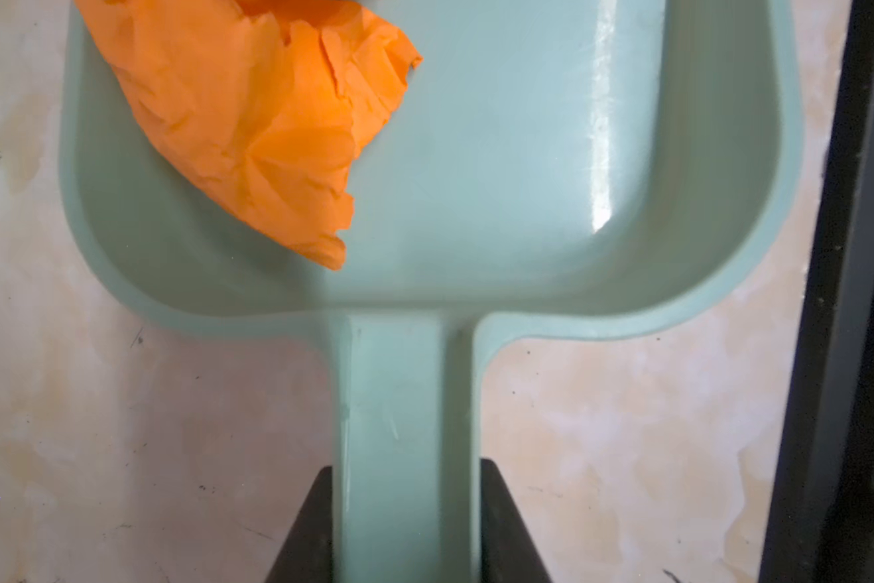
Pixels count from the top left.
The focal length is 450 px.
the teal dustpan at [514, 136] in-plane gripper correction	right 1.2 inches, up 2.3 inches
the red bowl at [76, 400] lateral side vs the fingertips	not in frame
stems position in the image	not in view
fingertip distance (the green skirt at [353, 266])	can't see any green skirt
